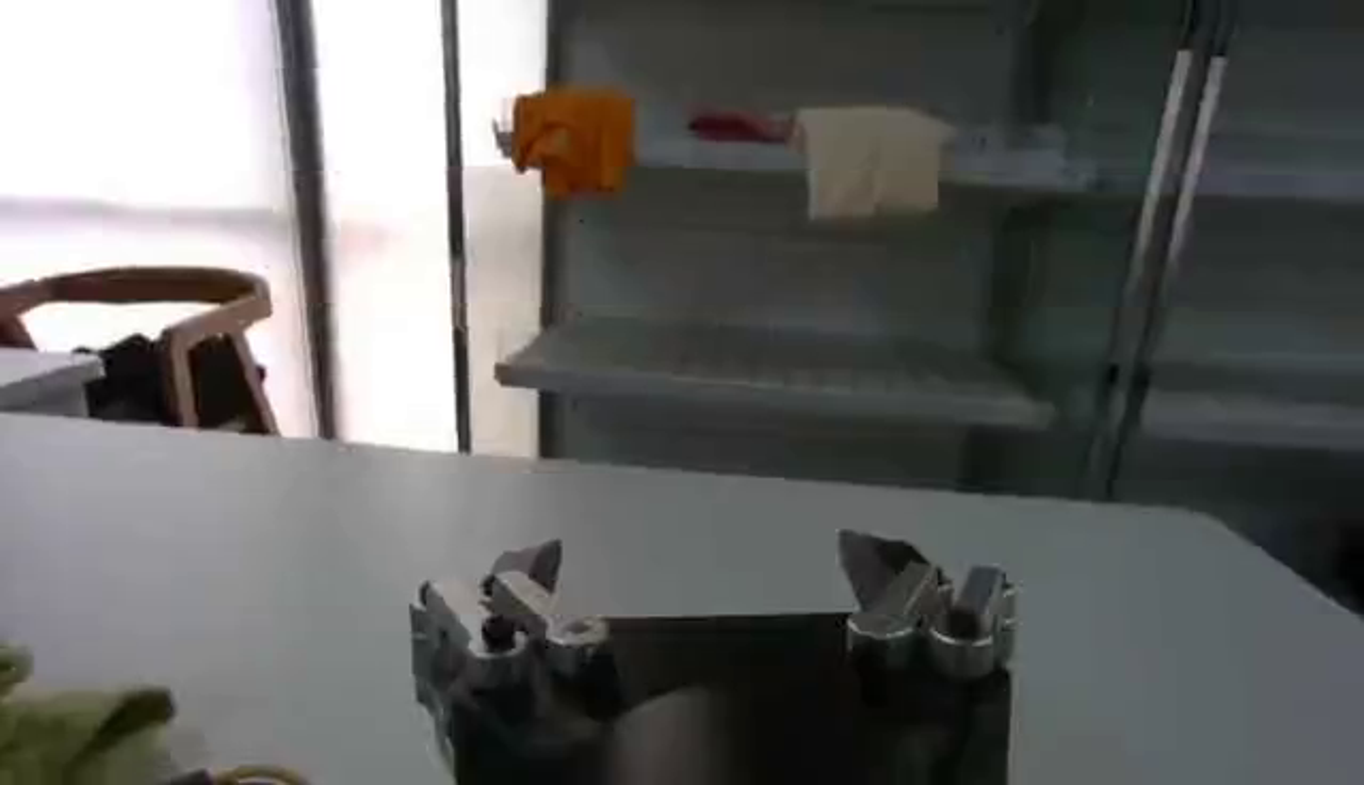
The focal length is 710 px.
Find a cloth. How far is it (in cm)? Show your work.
Pixel: (576, 124)
Edges: (514, 142), (634, 142)
Apparent span = 634 - 514 = 120 px
Actual span ≈ 18.3 cm
Distance from the camera = focal length * actual span / apparent span = 710 * 18.3 / 120 = 108.3 cm
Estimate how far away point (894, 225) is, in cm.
140.7
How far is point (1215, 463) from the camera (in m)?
1.41
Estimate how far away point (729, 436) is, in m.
1.53
